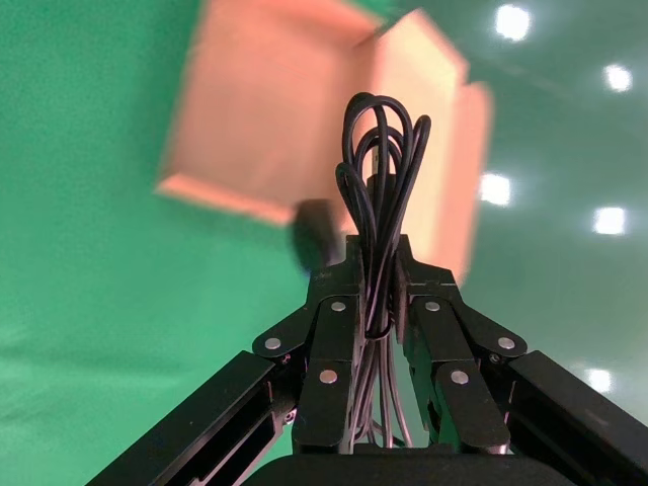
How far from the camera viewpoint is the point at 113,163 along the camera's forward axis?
40.4 centimetres

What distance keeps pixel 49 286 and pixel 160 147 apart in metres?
0.152

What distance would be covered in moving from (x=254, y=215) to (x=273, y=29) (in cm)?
19.9

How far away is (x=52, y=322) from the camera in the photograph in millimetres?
379

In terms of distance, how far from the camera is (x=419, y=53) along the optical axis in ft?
1.730

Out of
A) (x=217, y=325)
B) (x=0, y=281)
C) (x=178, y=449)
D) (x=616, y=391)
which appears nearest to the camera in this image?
(x=178, y=449)

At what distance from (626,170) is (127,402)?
841 mm

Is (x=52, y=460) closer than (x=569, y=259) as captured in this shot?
Yes

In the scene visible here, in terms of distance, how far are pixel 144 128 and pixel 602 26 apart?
78.1cm

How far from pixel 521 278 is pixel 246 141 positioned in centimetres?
43.1

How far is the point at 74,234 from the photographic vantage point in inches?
15.32

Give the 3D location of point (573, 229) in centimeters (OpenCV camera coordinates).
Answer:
(39.9, -2.2, 67.9)

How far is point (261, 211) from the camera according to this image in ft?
1.463

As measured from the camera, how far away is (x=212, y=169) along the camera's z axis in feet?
1.439

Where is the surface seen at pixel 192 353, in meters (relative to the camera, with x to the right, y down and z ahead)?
(-0.123, 0.105, 0.425)

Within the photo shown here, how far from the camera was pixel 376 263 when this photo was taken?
0.462 feet

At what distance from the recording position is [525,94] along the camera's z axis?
2.108 ft

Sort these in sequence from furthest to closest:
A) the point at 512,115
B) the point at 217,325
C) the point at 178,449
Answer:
the point at 512,115
the point at 217,325
the point at 178,449

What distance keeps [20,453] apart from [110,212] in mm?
207

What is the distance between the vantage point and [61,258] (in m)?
0.384

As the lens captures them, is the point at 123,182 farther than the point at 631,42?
No

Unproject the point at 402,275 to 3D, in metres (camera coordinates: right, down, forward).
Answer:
(0.023, 0.010, 0.128)

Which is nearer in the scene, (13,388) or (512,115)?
(13,388)
